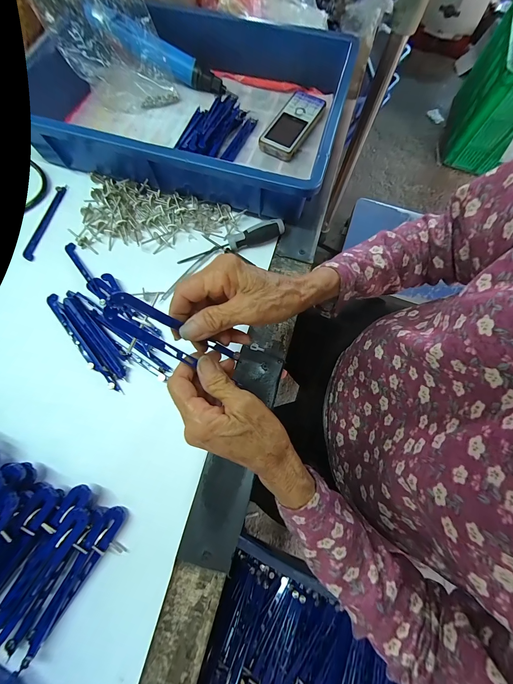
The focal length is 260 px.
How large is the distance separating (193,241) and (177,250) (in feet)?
0.087

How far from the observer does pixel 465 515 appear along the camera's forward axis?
15.3 centimetres

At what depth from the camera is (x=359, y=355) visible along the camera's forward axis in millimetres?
297

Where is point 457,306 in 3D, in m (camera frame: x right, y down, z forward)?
(0.155, -0.028, 0.200)

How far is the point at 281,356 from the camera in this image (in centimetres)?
31.3

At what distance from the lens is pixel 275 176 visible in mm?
296

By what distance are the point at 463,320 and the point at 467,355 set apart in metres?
0.026

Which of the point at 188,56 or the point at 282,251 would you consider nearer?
the point at 282,251

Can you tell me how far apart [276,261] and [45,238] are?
0.317 meters

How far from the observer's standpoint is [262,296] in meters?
0.198

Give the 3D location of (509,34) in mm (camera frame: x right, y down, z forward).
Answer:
(1108, -1346, 1139)

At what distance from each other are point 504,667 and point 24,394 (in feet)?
1.489

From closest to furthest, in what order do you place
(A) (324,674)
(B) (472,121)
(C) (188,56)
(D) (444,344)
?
(D) (444,344)
(A) (324,674)
(C) (188,56)
(B) (472,121)

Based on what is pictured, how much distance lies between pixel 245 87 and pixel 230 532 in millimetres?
648

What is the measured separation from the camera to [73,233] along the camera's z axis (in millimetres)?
354

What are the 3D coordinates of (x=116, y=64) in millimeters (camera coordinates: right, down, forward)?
(-217, -430, 403)

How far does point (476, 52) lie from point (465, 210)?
2.462 meters

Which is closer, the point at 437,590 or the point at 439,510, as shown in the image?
the point at 439,510

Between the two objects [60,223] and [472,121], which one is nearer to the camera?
[60,223]

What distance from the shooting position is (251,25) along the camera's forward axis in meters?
0.394

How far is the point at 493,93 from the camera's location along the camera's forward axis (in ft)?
3.466

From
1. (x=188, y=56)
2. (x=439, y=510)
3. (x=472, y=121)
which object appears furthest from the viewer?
(x=472, y=121)

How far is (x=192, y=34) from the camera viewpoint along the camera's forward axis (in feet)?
1.403
